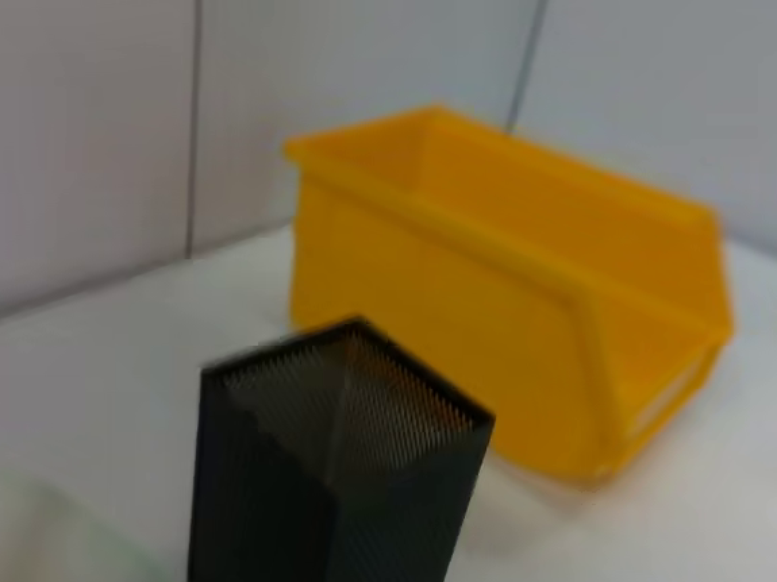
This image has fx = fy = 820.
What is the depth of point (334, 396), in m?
0.293
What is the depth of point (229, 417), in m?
0.268
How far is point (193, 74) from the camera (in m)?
0.493
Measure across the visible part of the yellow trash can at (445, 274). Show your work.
Physical span ≈ 23.9 cm
Opposite edges: (295, 219), (709, 373)
Apparent span = sqrt((709 - 295)^2 + (373 - 219)^2) = 442 px
